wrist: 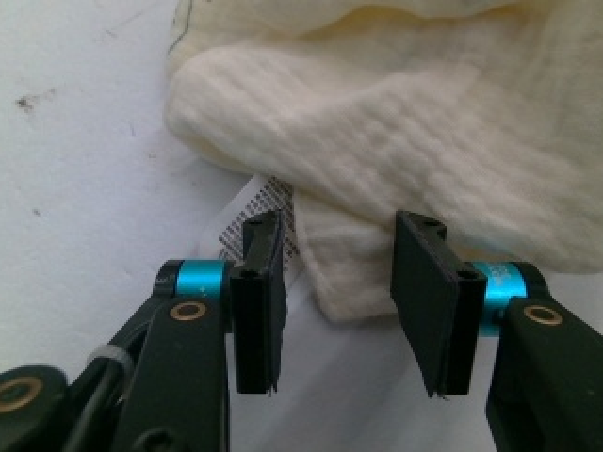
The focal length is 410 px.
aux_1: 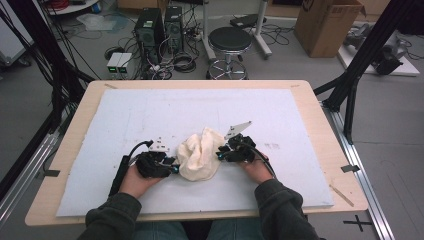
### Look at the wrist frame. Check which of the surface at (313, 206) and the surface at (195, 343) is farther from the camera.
The surface at (313, 206)

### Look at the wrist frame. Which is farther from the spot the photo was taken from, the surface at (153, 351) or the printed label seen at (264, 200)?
The printed label seen at (264, 200)

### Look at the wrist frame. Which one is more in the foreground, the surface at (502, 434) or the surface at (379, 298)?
The surface at (502, 434)

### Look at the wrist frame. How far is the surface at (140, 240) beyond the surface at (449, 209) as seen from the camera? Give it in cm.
2.4 centimetres

